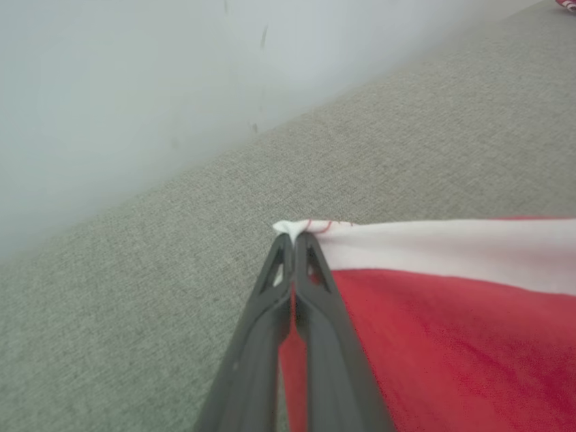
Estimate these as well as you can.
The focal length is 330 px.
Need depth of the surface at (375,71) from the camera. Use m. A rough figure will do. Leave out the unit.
0.45
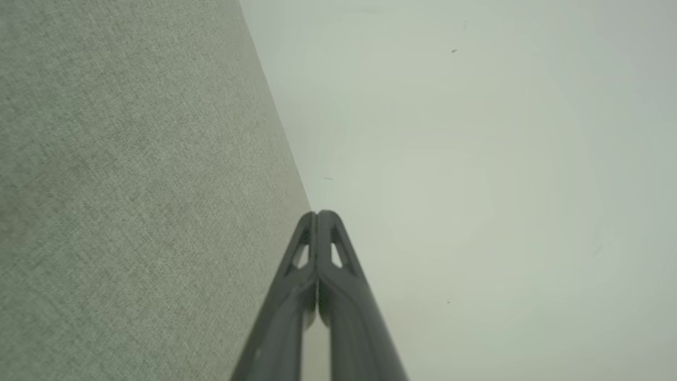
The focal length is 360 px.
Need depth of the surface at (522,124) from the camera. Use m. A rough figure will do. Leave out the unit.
0.52
